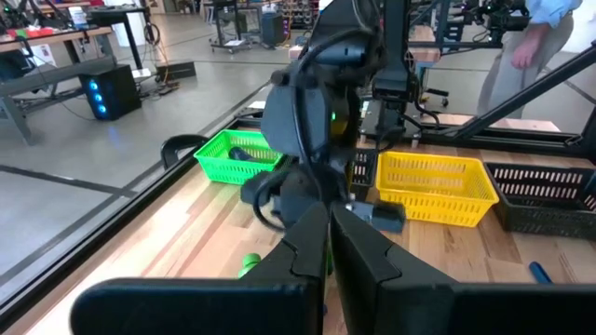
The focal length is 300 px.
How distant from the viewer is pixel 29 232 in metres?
1.77

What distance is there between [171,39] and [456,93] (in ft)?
16.20

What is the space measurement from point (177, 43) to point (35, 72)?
291.5 centimetres

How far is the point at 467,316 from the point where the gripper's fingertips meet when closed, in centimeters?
7.5

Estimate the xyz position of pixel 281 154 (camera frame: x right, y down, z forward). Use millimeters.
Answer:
(-31, -26, 516)

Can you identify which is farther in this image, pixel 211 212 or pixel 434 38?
pixel 434 38

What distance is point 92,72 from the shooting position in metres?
3.20

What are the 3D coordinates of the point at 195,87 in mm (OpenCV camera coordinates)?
(-1473, -1155, 4231)

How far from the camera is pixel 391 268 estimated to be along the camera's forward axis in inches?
2.46

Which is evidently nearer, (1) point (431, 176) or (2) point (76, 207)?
(1) point (431, 176)

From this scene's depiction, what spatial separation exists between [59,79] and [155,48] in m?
2.02

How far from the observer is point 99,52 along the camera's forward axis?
3617 mm

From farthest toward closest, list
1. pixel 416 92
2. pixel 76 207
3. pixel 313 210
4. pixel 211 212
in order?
pixel 76 207, pixel 416 92, pixel 211 212, pixel 313 210

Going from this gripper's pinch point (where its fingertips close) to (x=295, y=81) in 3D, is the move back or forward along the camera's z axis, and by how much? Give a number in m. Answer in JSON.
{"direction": "forward", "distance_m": 0.136}

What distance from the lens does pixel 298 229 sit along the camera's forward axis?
8.3 cm

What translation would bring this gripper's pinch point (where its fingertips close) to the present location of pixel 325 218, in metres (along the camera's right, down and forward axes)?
(-0.002, -0.004, -0.017)

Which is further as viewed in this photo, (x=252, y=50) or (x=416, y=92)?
(x=252, y=50)

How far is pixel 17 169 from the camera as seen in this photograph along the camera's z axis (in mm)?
2443

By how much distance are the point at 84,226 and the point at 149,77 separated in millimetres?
3201

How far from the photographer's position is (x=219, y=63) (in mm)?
5186

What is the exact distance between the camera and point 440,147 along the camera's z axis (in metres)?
0.63

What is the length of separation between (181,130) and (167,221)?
2.77m

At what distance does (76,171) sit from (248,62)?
3493 mm

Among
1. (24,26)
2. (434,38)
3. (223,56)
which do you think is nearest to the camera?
(434,38)

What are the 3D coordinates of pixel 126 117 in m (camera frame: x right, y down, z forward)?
(-1.953, -0.589, 3.372)

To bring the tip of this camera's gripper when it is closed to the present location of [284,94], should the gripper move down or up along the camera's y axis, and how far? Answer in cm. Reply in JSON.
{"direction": "up", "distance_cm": 8.2}

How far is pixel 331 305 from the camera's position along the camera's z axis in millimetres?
334
